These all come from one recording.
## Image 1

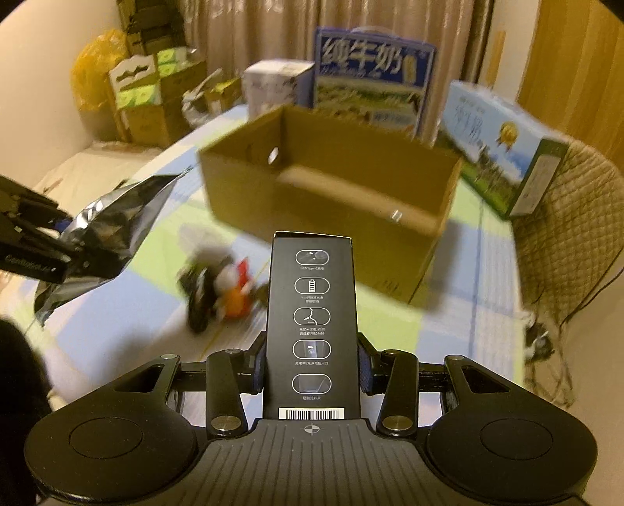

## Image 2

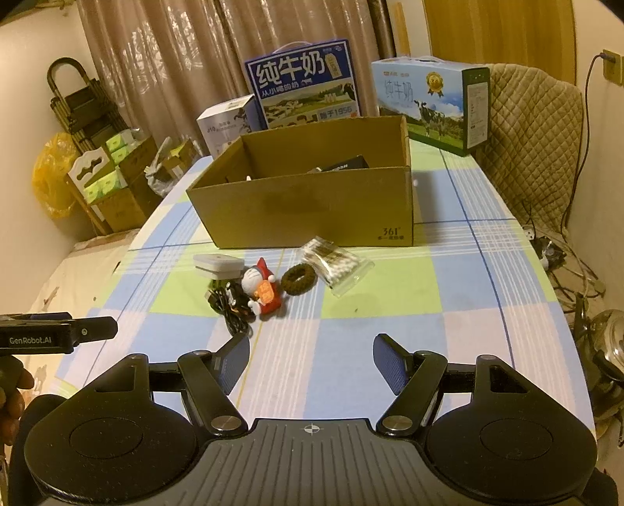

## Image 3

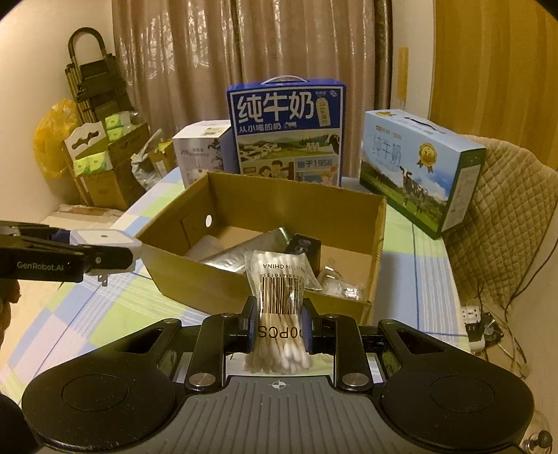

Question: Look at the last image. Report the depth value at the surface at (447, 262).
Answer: 0.432 m

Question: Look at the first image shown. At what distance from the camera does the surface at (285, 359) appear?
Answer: 0.111 m

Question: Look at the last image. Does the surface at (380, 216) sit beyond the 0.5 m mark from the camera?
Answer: no

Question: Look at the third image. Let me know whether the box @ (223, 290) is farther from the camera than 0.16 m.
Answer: yes

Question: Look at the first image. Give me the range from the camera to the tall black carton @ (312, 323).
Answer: 0.119 m

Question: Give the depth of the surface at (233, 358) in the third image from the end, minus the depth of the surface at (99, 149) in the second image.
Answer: -1.197 m

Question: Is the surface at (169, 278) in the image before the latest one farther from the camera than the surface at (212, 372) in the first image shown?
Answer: yes

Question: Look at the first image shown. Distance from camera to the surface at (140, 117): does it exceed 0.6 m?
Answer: yes

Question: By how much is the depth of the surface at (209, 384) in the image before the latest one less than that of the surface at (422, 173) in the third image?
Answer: 0.380 m

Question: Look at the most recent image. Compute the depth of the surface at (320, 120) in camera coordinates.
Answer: 0.464 m

